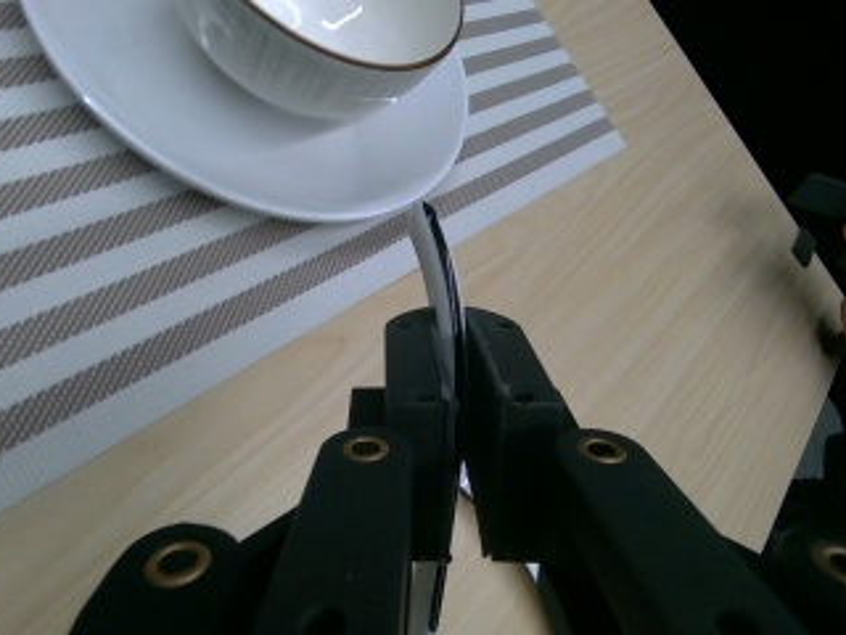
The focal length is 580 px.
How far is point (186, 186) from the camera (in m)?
0.224
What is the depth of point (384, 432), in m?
0.075
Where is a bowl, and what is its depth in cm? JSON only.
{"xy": [329, 56], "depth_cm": 18.8}
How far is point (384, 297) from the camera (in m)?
0.254
